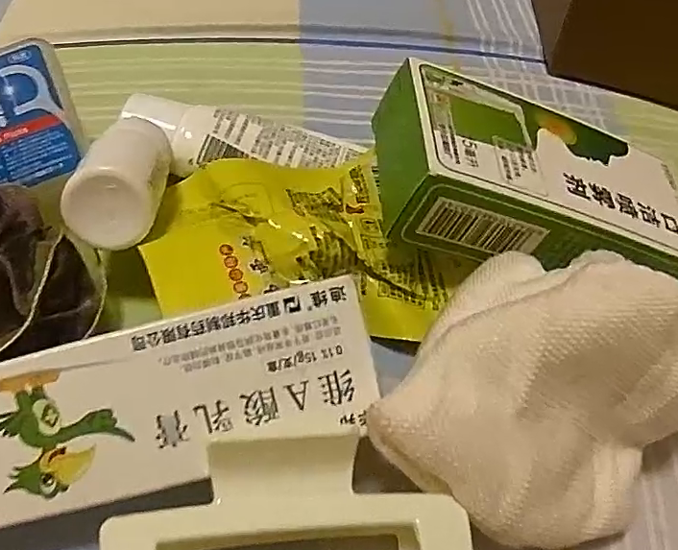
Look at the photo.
> The spot at pixel (x=21, y=378) — depth?
About 0.155 m from the camera.
> The spot at pixel (x=351, y=286) and the spot at pixel (x=173, y=107): which of them is farther from the lens?
The spot at pixel (x=173, y=107) is further.
> The spot at pixel (x=198, y=258) and the spot at pixel (x=61, y=14): how much farther off is the second one?
Estimated 0.120 m.
> I'm wondering how far the spot at pixel (x=587, y=400) is from the spot at pixel (x=198, y=258).
Roughly 0.112 m in a straight line.
